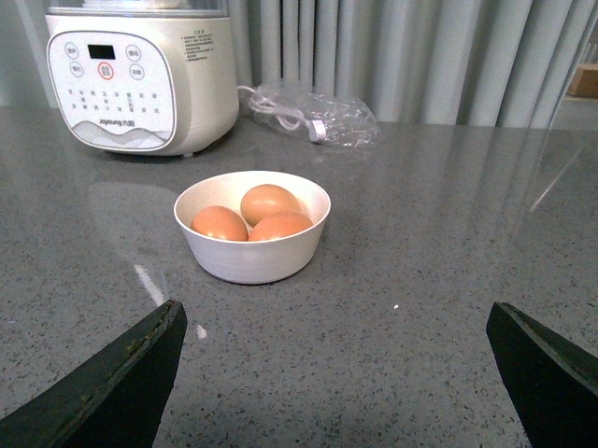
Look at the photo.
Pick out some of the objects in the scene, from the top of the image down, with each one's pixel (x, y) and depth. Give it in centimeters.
1. gray curtain: [483, 63], 64.8 cm
2. white soy milk maker: [135, 77], 40.8 cm
3. clear plastic bag: [283, 105], 62.3 cm
4. white power cord: [291, 119], 60.2 cm
5. brown egg: [260, 202], 30.4 cm
6. brown egg: [215, 221], 26.8 cm
7. brown egg: [277, 225], 26.2 cm
8. white bowl: [268, 261], 25.2 cm

